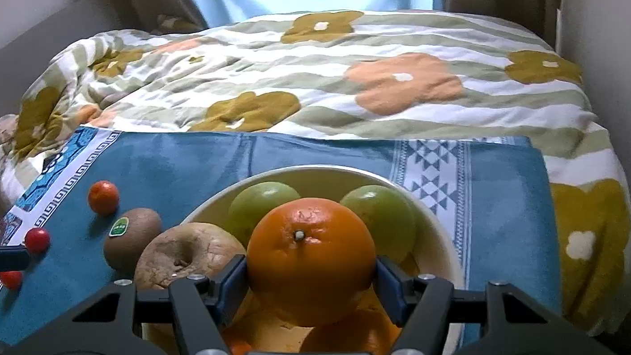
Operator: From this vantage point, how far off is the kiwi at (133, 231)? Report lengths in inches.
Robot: It's roughly 9.6 in from the lens.
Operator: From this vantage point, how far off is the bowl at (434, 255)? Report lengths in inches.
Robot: It's roughly 7.6 in from the lens.
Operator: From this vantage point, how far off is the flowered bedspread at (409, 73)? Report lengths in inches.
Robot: It's roughly 29.7 in from the lens.
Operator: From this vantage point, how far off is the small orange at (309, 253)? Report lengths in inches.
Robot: It's roughly 4.6 in from the lens.
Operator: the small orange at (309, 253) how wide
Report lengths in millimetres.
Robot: It measures about 49 mm.
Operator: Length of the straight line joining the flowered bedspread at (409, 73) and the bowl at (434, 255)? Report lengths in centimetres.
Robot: My estimate is 66.1 cm.
